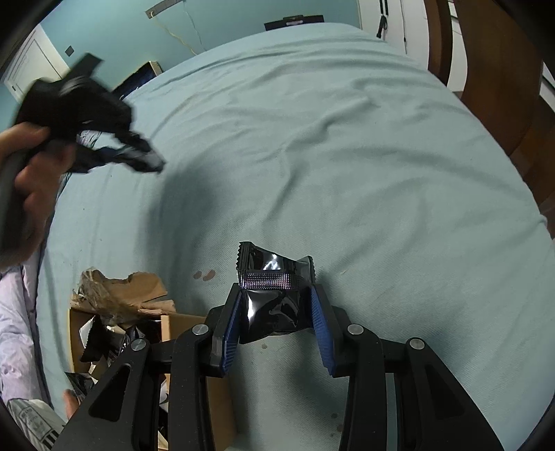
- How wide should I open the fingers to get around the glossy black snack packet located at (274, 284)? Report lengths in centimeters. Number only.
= 3.7
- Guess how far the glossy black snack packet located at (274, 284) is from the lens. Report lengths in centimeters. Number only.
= 10.5
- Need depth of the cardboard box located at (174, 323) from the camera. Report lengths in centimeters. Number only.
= 11.4
